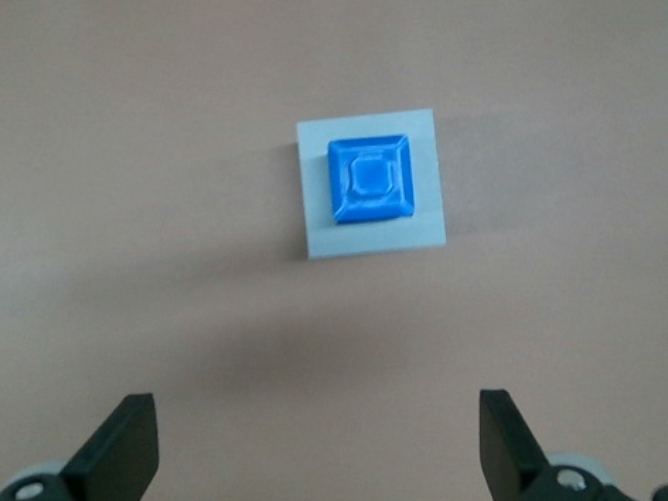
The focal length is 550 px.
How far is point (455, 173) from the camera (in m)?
0.428
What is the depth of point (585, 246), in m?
0.423
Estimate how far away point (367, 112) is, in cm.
43.1
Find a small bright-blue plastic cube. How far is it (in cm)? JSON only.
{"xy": [371, 181], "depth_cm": 29.8}
